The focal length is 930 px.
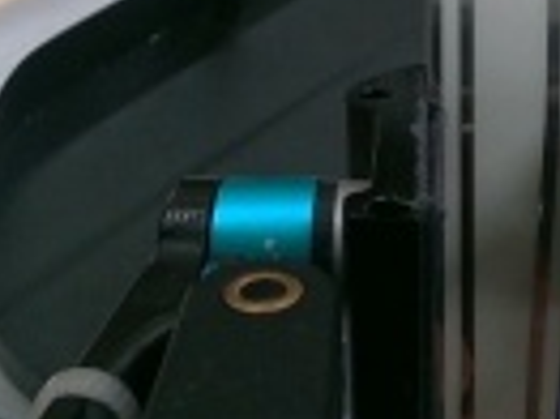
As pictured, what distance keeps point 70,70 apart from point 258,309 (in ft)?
0.915

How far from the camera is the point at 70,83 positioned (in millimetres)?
338

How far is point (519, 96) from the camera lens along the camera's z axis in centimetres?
8.6

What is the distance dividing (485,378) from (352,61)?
29.1 centimetres

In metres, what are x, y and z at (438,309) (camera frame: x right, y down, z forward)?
(0.015, 0.010, 0.090)

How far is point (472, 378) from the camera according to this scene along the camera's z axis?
0.297ft

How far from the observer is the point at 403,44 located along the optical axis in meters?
0.379

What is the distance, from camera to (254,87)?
0.356 meters

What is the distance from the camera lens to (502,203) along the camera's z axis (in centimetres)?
8.8

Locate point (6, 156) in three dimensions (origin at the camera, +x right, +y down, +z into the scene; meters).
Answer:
(-0.088, -0.018, 0.320)

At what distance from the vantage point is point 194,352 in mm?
66

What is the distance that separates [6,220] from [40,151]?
2.7cm

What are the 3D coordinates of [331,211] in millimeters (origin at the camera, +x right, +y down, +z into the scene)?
(5, 0, 85)

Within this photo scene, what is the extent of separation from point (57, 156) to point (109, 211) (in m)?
0.028

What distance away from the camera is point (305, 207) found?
8.5cm

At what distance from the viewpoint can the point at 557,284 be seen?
3.51 inches
